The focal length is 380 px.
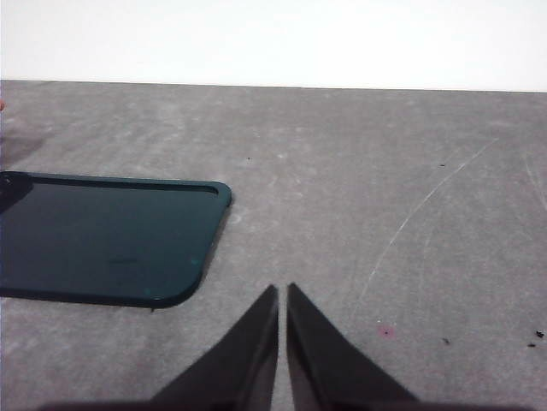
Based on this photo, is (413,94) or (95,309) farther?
(413,94)

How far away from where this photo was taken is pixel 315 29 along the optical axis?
0.643m

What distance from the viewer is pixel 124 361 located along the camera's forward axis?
23.4cm

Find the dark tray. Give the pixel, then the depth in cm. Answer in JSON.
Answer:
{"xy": [103, 235], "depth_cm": 33.2}

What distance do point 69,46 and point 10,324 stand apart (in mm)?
600

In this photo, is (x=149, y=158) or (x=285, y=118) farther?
(x=285, y=118)

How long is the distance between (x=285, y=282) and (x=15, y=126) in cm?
48.6

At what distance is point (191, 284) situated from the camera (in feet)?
0.921

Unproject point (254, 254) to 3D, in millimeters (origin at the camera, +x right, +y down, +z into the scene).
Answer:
(-21, 41, 316)

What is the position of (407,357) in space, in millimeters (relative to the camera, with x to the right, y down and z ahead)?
(78, 94, 237)

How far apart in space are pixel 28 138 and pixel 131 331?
390 mm

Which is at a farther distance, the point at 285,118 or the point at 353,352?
the point at 285,118

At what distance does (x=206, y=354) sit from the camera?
0.081 meters

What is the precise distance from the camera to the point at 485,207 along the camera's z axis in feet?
1.226

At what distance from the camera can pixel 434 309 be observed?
0.882 ft

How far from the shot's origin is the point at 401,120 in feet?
1.855

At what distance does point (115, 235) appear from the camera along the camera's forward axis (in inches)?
13.10

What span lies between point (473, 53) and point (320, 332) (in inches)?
27.25
